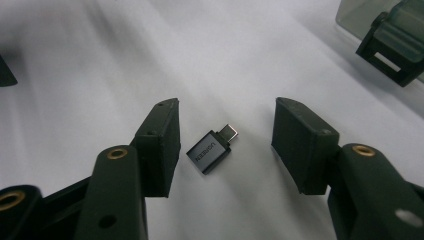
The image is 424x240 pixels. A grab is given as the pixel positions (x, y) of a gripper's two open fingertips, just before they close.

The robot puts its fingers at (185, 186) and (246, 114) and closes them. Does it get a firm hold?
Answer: Yes

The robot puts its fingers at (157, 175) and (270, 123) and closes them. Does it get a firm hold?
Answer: No

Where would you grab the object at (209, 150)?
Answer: [[193, 124], [240, 175]]

